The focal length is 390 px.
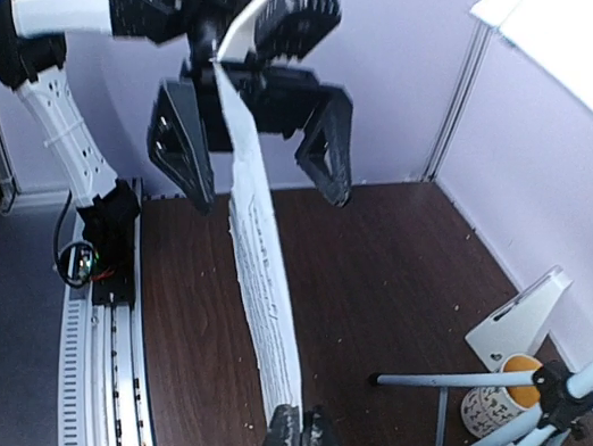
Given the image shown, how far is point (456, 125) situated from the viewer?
2.890 feet

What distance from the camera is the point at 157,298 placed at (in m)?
0.57

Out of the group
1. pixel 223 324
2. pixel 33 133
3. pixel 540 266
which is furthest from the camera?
pixel 540 266

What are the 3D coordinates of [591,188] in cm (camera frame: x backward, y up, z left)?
(-54.8, 5.8, -52.8)

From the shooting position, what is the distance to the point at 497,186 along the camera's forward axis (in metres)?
0.78

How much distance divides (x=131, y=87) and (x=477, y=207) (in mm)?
789

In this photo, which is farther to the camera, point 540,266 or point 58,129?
point 540,266

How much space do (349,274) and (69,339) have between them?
474mm

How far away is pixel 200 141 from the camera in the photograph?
0.20m

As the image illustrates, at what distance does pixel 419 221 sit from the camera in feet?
2.67

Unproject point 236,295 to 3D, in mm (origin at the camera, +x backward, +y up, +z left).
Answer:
(-604, -115, 95)

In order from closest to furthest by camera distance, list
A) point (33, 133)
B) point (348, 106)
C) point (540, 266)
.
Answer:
point (348, 106)
point (33, 133)
point (540, 266)

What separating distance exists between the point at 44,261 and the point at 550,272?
31.64 inches

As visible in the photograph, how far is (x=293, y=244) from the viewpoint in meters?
0.71

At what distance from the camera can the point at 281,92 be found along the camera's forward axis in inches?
9.50

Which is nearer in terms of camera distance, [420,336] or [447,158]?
[420,336]

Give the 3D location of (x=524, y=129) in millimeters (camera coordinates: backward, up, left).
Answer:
(-683, 190, -470)

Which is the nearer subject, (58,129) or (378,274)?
(58,129)

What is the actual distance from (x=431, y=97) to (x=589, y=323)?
23.50 inches

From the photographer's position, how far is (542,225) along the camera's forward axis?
662 mm

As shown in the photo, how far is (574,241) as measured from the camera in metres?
0.59

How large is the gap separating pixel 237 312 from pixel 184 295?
0.09 metres

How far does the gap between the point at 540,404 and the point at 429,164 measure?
804 mm
